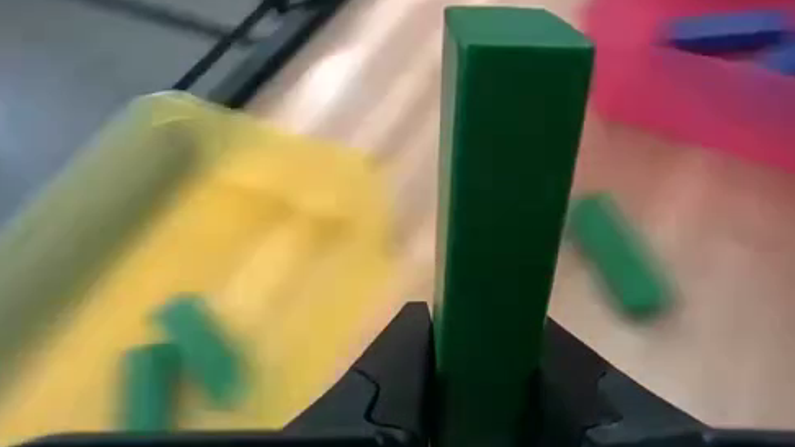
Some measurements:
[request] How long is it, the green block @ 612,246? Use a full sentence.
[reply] The maximum extent of the green block @ 612,246 is roughly 7.3 cm.
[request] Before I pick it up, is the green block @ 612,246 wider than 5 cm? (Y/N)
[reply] N
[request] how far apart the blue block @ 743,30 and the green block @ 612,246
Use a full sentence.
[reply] The blue block @ 743,30 and the green block @ 612,246 are 18.5 cm apart.
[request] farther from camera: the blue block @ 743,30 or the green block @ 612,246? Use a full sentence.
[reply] Of the blue block @ 743,30 and the green block @ 612,246, the one farther from the camera is the blue block.
